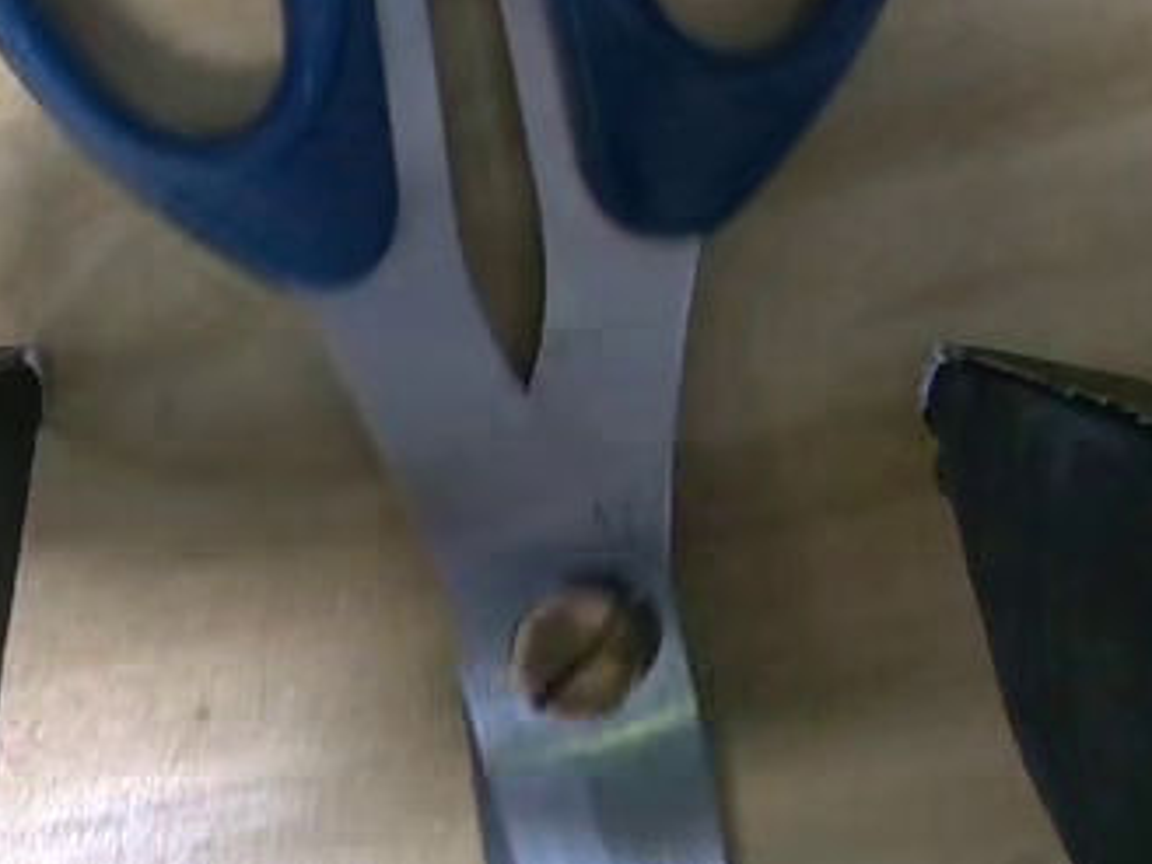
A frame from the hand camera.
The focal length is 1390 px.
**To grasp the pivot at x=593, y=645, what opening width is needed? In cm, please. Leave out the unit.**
1.2

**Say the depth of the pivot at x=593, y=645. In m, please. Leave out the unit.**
0.104

